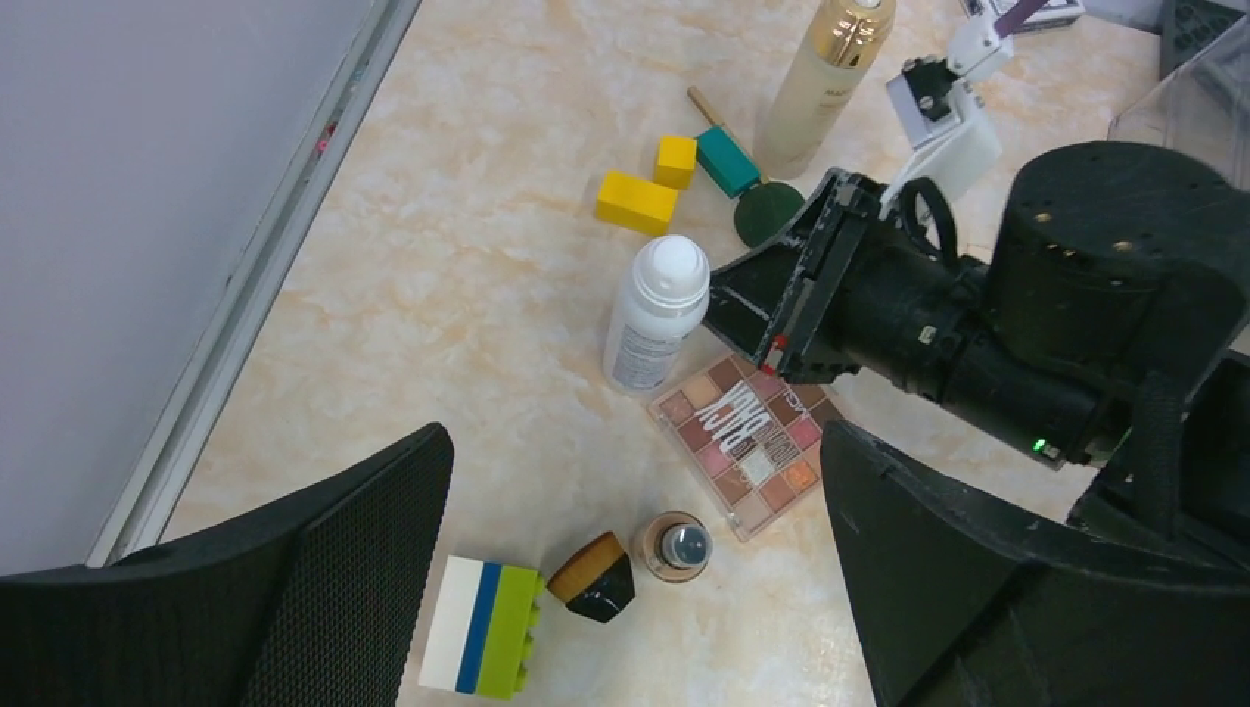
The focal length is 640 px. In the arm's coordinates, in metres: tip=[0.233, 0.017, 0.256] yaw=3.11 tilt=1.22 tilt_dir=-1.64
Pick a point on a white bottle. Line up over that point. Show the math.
White bottle: at (662, 295)
Going straight down, the gripper lands at: (592, 525)
Error right in the image ≈ 0.021 m
Error up in the image ≈ 0.082 m
Image right, in the arm's axes = (cos(yaw), sin(yaw)) = (cos(3.11), sin(3.11)) = (-1.000, 0.032)
Image up, in the arm's axes = (-sin(yaw), cos(yaw)) = (-0.032, -1.000)
Move = error right × image right + error up × image up = 0.021 × (-1.000, 0.032) + 0.082 × (-0.032, -1.000) = (-0.024, -0.081) m
Target = tip + move = (0.233, 0.017) + (-0.024, -0.081) = (0.209, -0.064) m
Length of the move = √((-0.024)² + (-0.081)²) = 0.084 m
Already lined up (within 0.02 m)? 0.084 ≥ 0.02, so no
